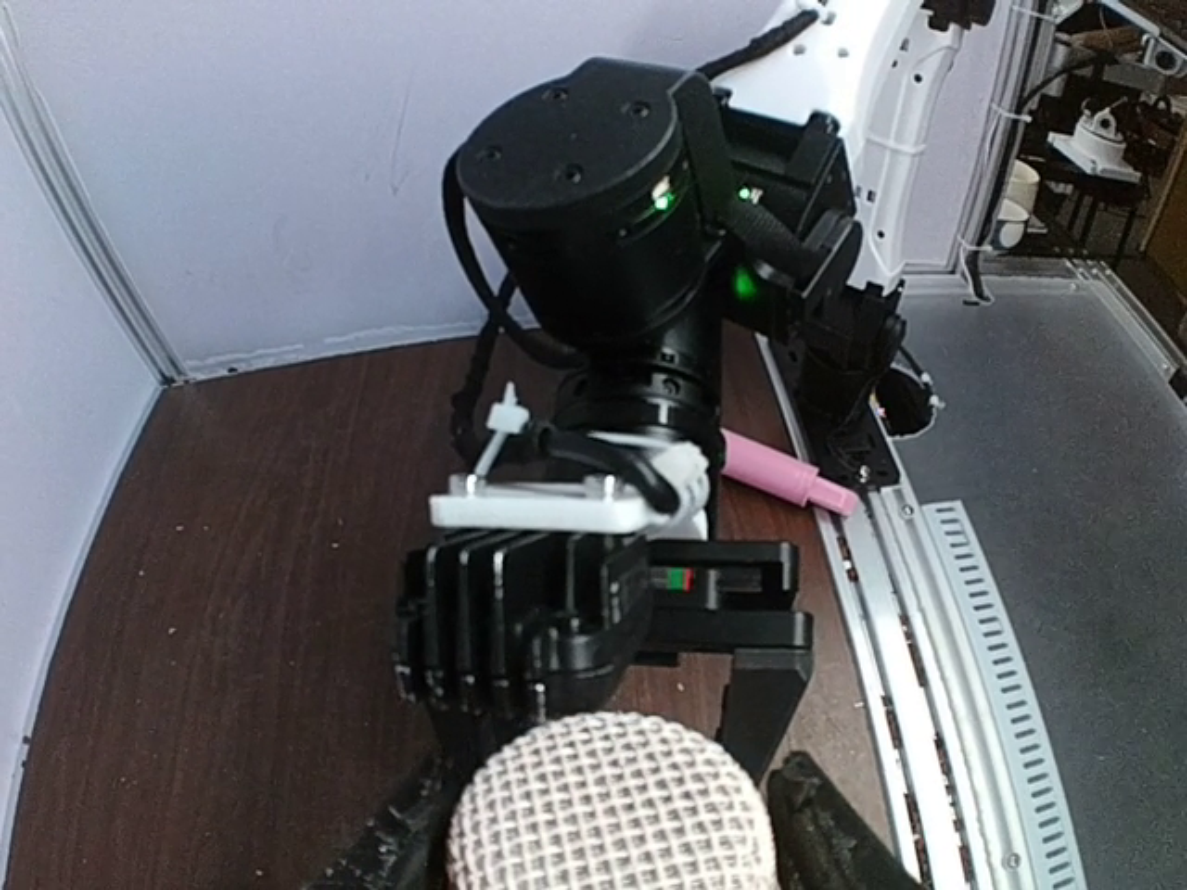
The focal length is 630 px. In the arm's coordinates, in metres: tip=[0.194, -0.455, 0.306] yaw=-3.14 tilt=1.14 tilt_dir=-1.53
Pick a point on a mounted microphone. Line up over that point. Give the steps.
Mounted microphone: pixel (590, 801)
Spot straight below the gripper: (616, 787)
Gap right in the image ≈ 0.000 m
Gap up in the image ≈ -0.007 m
Image right, in the arm's axes = (cos(yaw), sin(yaw)) = (cos(-3.14), sin(-3.14)) = (-1.000, -0.002)
Image up, in the arm's axes = (-sin(yaw), cos(yaw)) = (0.002, -1.000)
Move = gap right × image right + gap up × image up = 0.000 × (-1.000, -0.002) + (-0.007) × (0.002, -1.000) = (0.000, 0.007) m
Target = tip + move = (0.194, -0.455) + (0.000, 0.007) = (0.194, -0.448) m
Length of the move = √(0.000² + 0.007²) = 0.007 m
Lined up already (within 0.02 m)? 0.007 < 0.02, so yes
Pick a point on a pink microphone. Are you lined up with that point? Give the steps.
Pink microphone: pixel (755, 464)
Spot straight below the gripper: (616, 787)
Gap right in the image ≈ 0.083 m
Gap up in the image ≈ 0.287 m
Image right, in the arm's axes = (cos(yaw), sin(yaw)) = (cos(-3.14), sin(-3.14)) = (-1.000, -0.002)
Image up, in the arm's axes = (-sin(yaw), cos(yaw)) = (0.002, -1.000)
Move = gap right × image right + gap up × image up = 0.083 × (-1.000, -0.002) + 0.287 × (0.002, -1.000) = (-0.082, -0.287) m
Target = tip + move = (0.194, -0.455) + (-0.082, -0.287) = (0.112, -0.742) m
Length of the move = √((-0.082)² + (-0.287)²) = 0.298 m
Lined up (within 0.02 m)? 0.298 ≥ 0.02, so no
